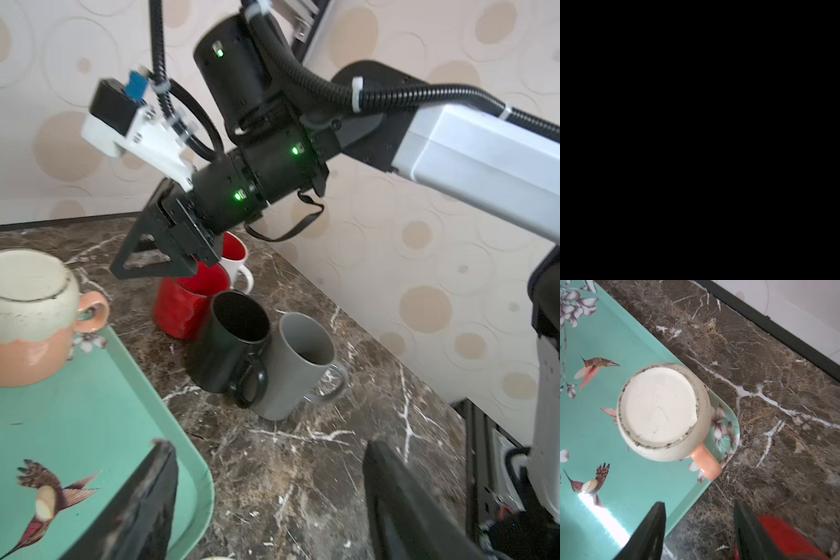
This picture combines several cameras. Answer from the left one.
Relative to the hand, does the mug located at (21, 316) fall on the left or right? left
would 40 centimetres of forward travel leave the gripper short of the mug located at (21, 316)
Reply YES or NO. NO
